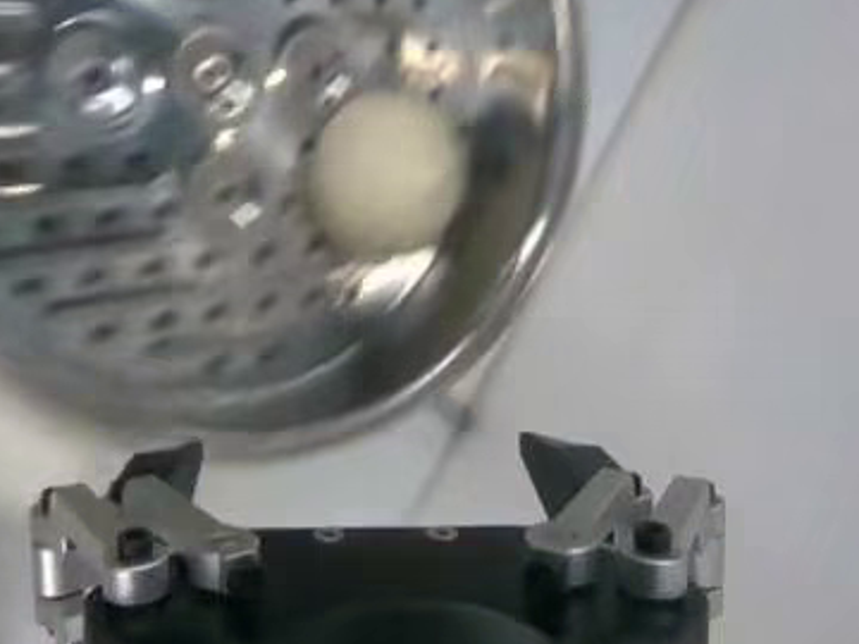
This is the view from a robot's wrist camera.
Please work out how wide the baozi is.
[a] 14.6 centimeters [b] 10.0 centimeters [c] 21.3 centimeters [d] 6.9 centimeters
[d] 6.9 centimeters
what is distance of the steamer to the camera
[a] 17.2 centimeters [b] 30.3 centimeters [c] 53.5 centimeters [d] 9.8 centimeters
[b] 30.3 centimeters
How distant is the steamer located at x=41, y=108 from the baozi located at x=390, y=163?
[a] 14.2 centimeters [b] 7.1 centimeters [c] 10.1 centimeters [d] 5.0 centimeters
[a] 14.2 centimeters
